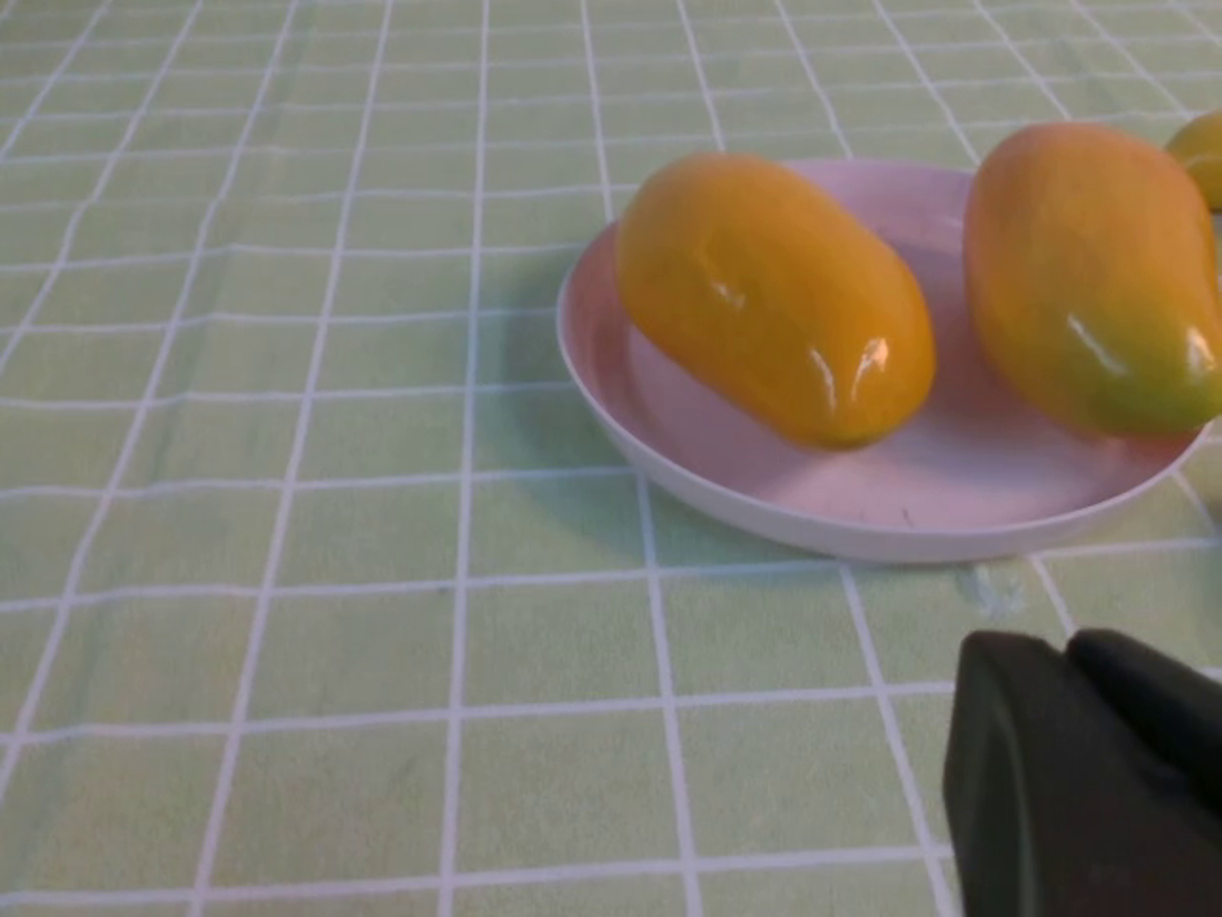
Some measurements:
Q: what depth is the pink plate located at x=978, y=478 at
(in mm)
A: The camera is 316 millimetres from the pink plate located at x=978, y=478.
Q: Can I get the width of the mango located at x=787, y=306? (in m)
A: Close to 0.063 metres.
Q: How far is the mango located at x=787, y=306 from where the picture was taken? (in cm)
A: Its depth is about 29.4 centimetres.
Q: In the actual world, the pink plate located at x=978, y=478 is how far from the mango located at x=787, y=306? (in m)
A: Estimated: 0.074 metres.
